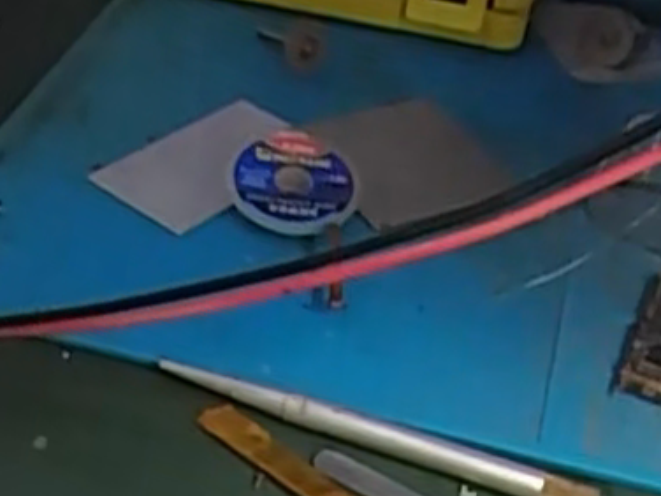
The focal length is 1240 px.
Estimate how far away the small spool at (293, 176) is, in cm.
42.4
